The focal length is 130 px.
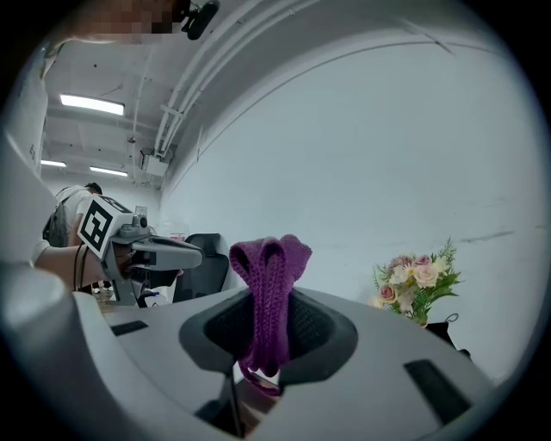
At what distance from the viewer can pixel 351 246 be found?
0.396 meters

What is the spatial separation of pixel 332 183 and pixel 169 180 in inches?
138.20

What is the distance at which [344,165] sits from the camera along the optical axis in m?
0.427

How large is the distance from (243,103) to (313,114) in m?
0.821

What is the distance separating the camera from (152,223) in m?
3.267

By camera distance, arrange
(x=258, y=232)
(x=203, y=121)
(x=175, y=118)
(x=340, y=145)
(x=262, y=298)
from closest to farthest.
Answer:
(x=262, y=298), (x=340, y=145), (x=258, y=232), (x=175, y=118), (x=203, y=121)

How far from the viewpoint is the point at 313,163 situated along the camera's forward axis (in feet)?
1.663

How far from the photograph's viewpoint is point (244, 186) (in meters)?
0.767

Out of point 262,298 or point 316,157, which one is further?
point 316,157

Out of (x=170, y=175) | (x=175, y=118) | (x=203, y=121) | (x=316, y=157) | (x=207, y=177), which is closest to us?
(x=316, y=157)

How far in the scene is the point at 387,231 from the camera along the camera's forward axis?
1.079ft

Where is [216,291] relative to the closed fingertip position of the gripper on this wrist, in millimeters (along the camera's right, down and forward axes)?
(-351, 381, 605)

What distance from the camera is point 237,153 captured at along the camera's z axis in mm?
864

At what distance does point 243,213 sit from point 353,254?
1.973 ft

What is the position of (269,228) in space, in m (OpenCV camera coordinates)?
(-0.026, 0.034, 0.625)

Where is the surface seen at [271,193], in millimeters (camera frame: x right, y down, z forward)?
(-13, -139, 632)

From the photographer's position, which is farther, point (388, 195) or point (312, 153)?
point (312, 153)

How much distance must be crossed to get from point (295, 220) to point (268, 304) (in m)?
0.471

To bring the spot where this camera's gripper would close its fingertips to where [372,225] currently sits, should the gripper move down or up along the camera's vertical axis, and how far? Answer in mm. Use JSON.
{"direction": "up", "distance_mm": 41}

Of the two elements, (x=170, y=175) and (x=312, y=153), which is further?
(x=170, y=175)

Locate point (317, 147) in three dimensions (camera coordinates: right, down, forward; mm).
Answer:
(184, -317, 500)

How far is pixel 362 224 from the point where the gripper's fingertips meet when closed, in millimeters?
406

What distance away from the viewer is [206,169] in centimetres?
117.7

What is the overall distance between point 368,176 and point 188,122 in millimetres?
3209

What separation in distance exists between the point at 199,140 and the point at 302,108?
5.080 feet

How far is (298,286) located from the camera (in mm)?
504

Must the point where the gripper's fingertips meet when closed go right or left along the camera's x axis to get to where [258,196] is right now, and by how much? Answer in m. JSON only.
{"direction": "left", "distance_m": 0.077}
